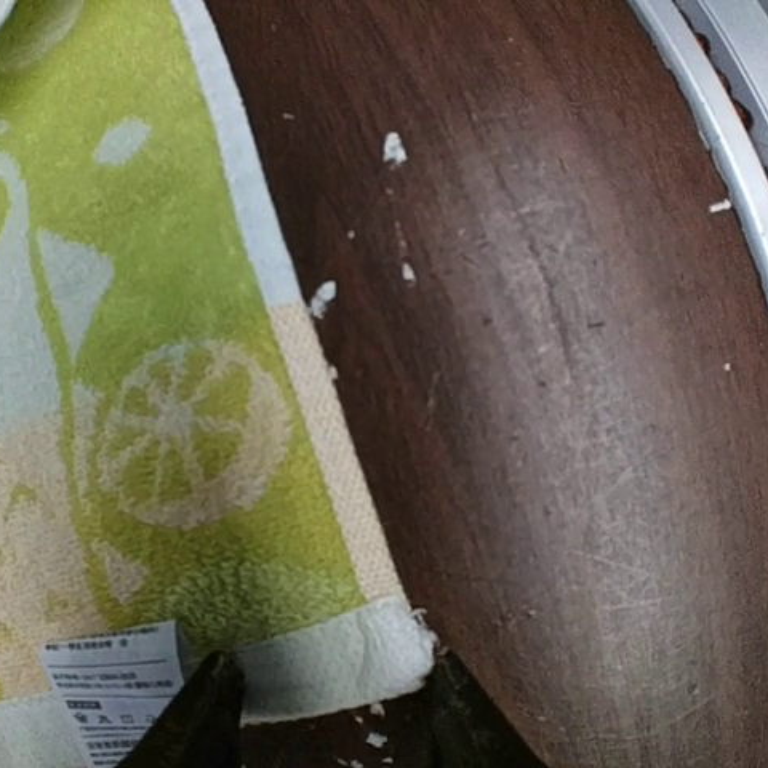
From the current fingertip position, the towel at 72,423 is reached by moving 51 millimeters to the left, 42 millimeters up and 23 millimeters forward.
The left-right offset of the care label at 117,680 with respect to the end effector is 40 millimeters to the left.
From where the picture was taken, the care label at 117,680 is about 87 millimeters away.
